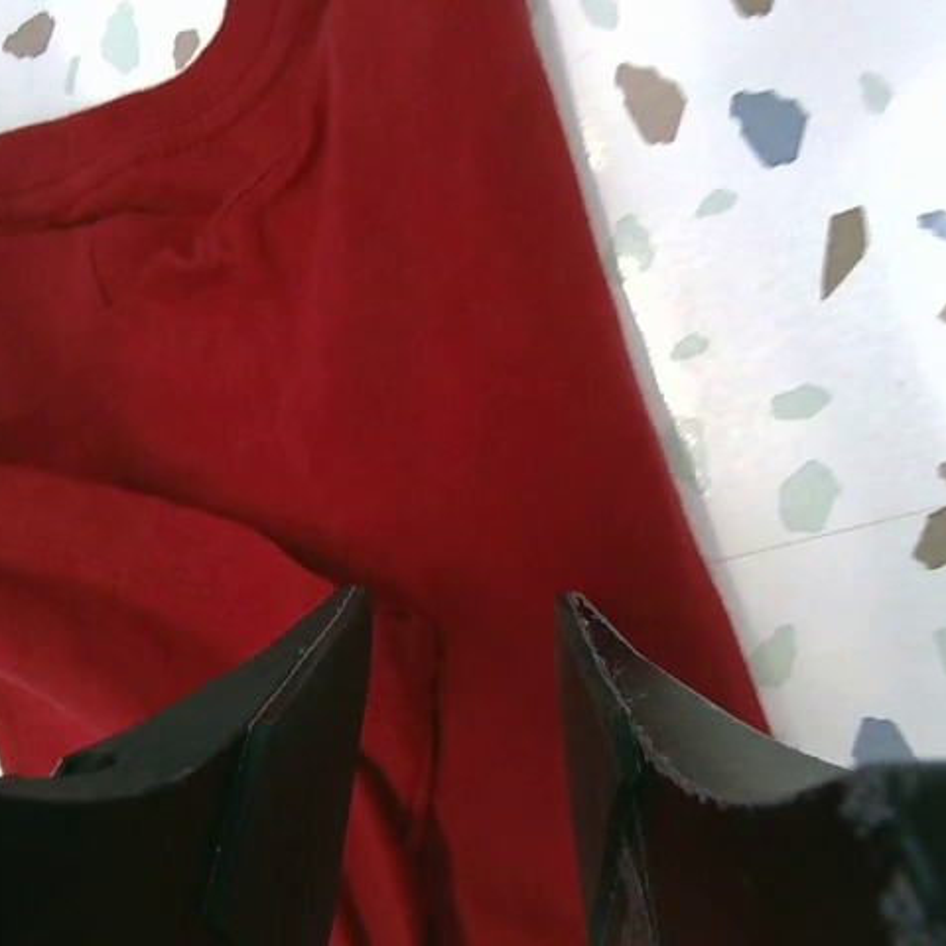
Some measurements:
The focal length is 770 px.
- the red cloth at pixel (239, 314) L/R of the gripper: left
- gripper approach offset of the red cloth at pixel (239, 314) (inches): 3
